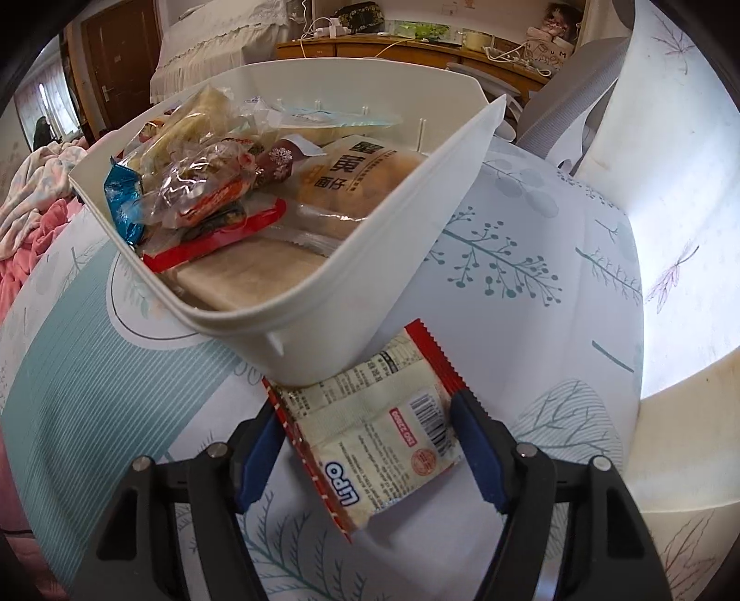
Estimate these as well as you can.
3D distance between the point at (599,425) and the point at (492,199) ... 183 mm
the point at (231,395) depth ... 123 mm
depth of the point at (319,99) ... 230 mm
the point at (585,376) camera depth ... 129 mm
